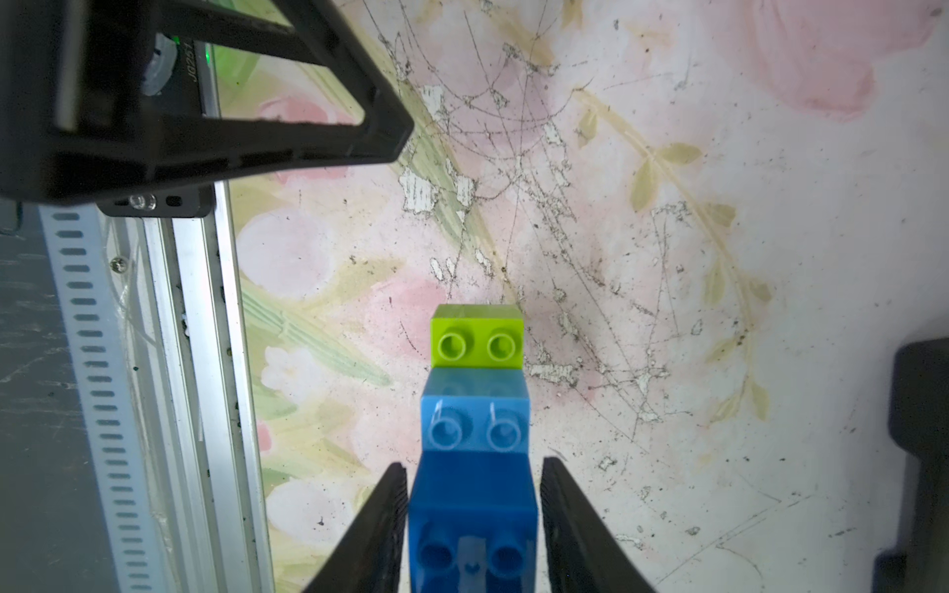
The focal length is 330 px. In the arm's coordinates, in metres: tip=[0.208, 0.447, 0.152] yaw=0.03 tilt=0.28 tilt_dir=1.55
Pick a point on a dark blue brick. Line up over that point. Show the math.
Dark blue brick: pixel (473, 503)
Where the gripper would land: (472, 479)
Error right in the image ≈ 0.000 m
Error up in the image ≈ 0.005 m (as if seen from straight overhead; perspective puts the point's pixel below the landing spot)
Image right, in the arm's axes = (cos(yaw), sin(yaw)) = (cos(0.03), sin(0.03)) = (1.000, 0.030)
Image up, in the arm's axes = (-sin(yaw), cos(yaw)) = (-0.030, 1.000)
Move = error right × image right + error up × image up = 0.000 × (1.000, 0.030) + 0.005 × (-0.030, 1.000) = (0.000, 0.005) m
New position = tip + move = (0.208, 0.447) + (0.000, 0.005) = (0.208, 0.452) m
Length of the move = √(0.000² + 0.005²) = 0.005 m
Lined up before the move (within 0.02 m)? 0.005 < 0.02, so yes
